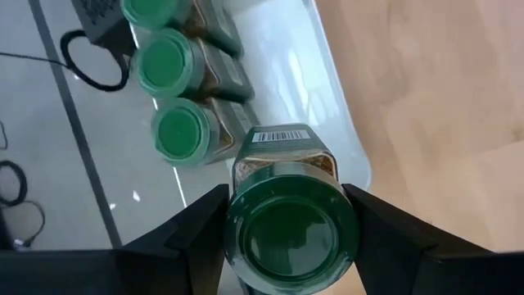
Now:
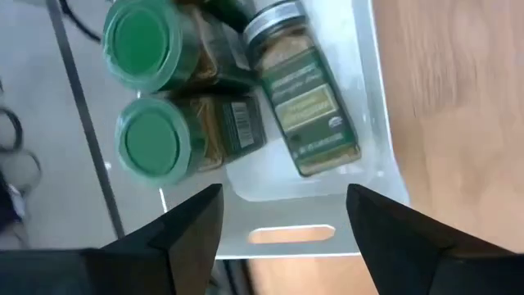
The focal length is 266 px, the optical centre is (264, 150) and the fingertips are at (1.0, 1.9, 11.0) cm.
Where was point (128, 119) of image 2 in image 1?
[160, 121]
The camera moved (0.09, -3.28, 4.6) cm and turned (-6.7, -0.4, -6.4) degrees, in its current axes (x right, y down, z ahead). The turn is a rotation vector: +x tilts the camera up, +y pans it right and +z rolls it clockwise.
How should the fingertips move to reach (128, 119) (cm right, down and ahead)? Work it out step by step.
Same point in image 1: (160, 121)
Lens distortion: small
Without the rotation = (160, 121) rotated by (6.7, 0.4, 6.4) degrees = (166, 77)
Parallax in y = 77 - 119 = -42 px
Pixels from centre = 77 - 150 = -73 px
Depth = (focal length × move down - pixels from centre × move ahead) / parallax = (266 × (-3.28) - (-73) × 4.6) / (-42) = (-872.48 - (-335.8)) / (-42) = -536.68 / (-42) = 12.8 cm
Right of the camera = (x - centre x) × depth / focal length = (128 - 264) × 12.8 / 266 = -6.5 cm
Down from the camera = (y - centre y) × depth / focal length = (119 - 150) × 12.8 / 266 = -1.5 cm
Offset = (right, down, depth) - fingertips = (-6.5, -1.5, 12.8) - (1.0, 1.9, 11.0) = (-7.5, -3.4, 1.8) cm
Between the fingers? no
